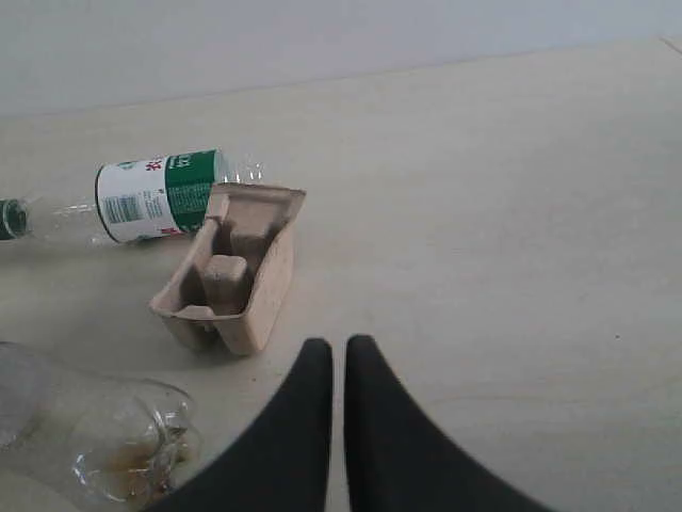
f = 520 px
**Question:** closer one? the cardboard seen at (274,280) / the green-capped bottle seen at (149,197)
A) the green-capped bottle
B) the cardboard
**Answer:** B

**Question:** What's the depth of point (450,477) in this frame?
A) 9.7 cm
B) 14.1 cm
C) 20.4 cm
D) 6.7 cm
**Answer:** D

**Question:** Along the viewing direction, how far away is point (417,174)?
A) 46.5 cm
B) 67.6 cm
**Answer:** A

